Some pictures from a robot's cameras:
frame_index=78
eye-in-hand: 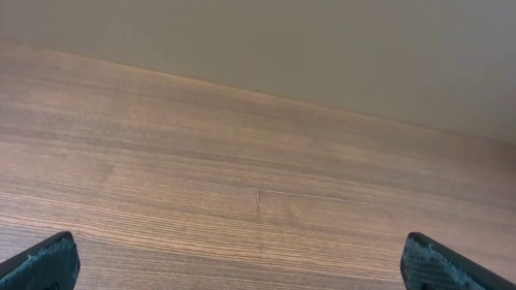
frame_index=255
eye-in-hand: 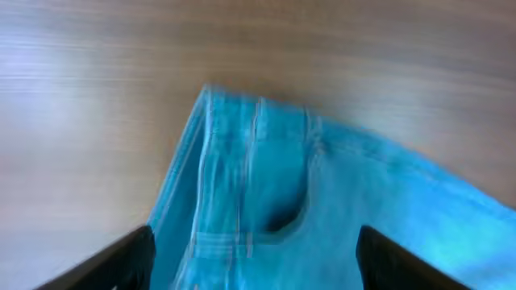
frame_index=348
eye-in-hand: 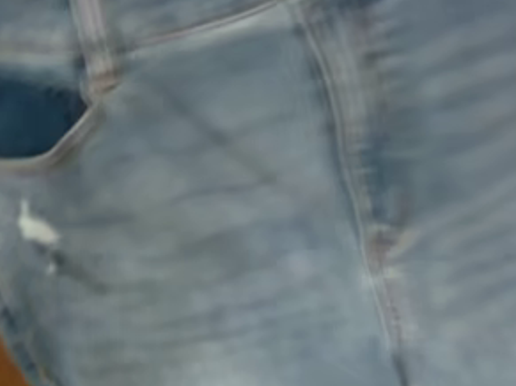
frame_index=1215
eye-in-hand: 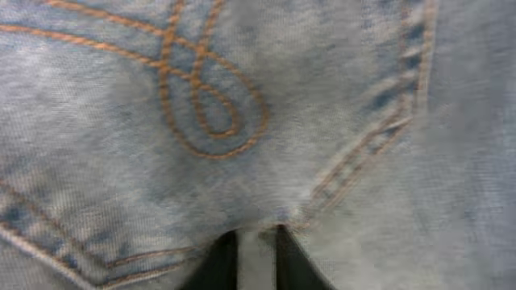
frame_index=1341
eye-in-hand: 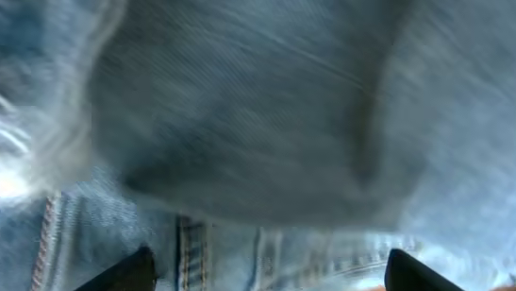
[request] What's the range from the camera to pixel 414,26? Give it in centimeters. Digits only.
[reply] 11
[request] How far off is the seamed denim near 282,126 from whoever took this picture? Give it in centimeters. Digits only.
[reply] 11
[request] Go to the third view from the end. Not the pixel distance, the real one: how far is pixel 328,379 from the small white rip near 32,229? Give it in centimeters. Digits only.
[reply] 21
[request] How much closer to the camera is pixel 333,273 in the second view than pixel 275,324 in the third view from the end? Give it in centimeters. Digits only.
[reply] 8
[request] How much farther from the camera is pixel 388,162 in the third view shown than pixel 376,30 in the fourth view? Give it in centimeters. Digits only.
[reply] 23
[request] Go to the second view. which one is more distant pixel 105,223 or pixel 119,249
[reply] pixel 105,223
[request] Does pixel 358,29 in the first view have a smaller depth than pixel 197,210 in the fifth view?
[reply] No.
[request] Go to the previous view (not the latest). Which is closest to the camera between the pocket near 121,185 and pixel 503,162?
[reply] pocket near 121,185
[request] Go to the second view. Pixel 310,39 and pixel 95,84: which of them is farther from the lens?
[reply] pixel 310,39
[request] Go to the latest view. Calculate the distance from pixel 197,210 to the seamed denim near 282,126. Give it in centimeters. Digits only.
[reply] 4
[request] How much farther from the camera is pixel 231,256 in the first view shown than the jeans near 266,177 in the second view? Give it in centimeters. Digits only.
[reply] 8
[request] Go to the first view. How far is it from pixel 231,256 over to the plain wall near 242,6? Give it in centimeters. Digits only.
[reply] 40
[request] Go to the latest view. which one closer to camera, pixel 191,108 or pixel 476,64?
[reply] pixel 191,108
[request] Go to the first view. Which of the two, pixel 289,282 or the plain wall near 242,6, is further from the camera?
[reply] plain wall near 242,6
